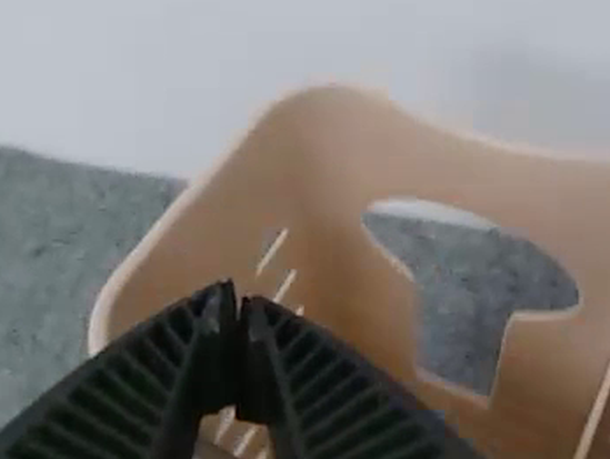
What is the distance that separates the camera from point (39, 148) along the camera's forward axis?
0.443m

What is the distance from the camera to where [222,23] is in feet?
1.062

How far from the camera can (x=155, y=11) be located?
330 millimetres

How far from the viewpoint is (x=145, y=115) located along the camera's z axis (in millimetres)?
387

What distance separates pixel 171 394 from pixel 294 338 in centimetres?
2.0

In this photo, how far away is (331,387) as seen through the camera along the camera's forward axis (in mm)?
104

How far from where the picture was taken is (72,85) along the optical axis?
38.6 centimetres

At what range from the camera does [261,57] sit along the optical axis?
33.3 centimetres

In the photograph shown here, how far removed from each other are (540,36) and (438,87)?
47 mm

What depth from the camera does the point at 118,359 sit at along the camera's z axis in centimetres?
10.6

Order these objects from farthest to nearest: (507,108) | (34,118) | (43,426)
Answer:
(34,118) → (507,108) → (43,426)

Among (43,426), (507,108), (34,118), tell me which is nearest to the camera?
(43,426)

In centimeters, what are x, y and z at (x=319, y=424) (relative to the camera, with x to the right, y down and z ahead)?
(0.2, 2.3, 9.7)

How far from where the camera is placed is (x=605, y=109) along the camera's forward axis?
1.005 ft

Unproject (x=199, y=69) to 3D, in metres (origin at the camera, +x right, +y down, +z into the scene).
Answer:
(-0.047, -0.071, 0.350)

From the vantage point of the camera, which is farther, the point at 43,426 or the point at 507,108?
the point at 507,108

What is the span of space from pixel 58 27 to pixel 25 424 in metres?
0.298

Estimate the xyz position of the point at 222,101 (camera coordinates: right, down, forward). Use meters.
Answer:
(-0.038, -0.059, 0.363)

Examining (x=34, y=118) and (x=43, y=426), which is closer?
(x=43, y=426)

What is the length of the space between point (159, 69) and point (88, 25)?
1.45 inches

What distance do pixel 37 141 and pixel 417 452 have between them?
15.23 inches
